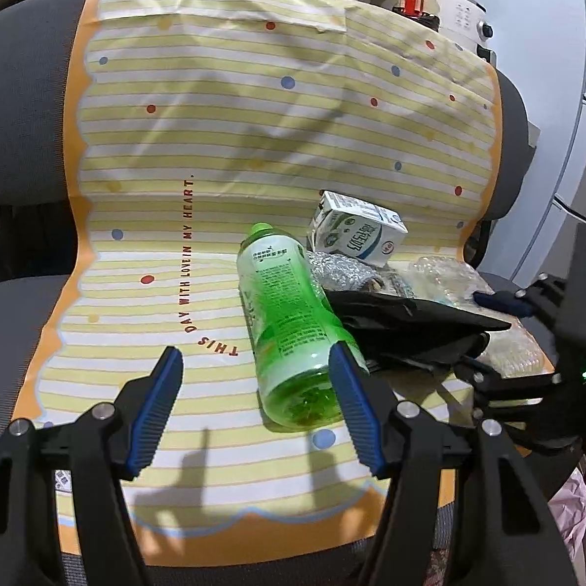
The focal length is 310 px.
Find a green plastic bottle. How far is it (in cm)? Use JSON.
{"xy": [285, 324], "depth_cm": 18.5}
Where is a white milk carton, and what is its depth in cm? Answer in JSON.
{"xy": [360, 233], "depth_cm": 34.4}
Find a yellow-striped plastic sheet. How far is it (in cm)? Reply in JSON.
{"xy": [206, 152], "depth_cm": 30.1}
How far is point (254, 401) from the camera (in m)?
0.208
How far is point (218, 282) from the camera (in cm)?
32.3
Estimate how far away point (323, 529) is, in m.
0.132
